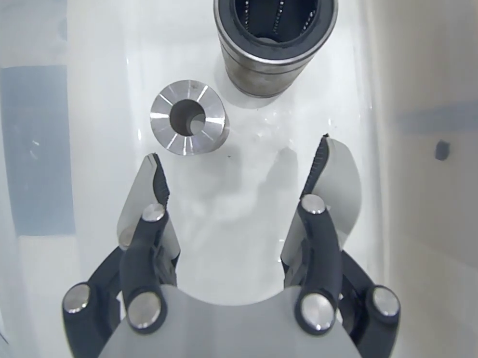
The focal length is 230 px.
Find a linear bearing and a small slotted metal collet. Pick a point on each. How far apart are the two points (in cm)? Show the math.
Linear bearing: pixel (276, 53), depth ≈ 9.3 cm
Small slotted metal collet: pixel (188, 118), depth ≈ 12.1 cm
Difference across the image ≈ 4.8 cm
Depth difference = 12.1 − 9.3 = 2.8 cm
Distance = √(difference across the image² + depth difference²) = √(4.8² + 2.8²) = 5.6 cm
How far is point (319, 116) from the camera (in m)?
0.161
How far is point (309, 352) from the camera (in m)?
0.050
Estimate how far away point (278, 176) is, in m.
0.164
